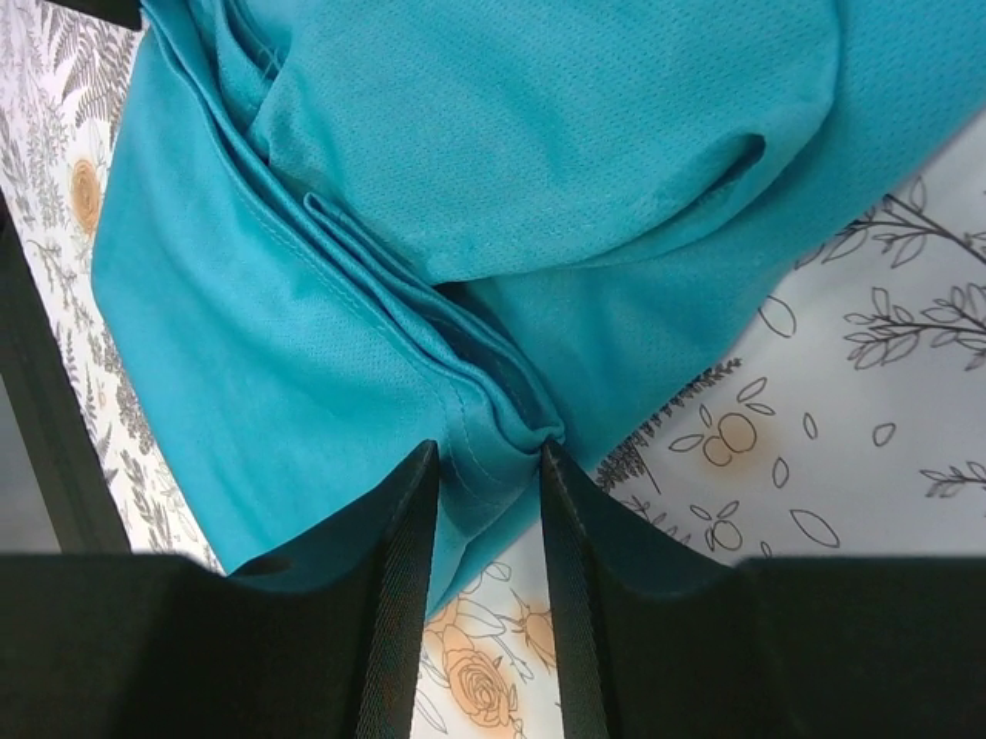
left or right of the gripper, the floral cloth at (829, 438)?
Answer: right
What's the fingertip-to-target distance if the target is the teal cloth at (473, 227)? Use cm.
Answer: 5.5
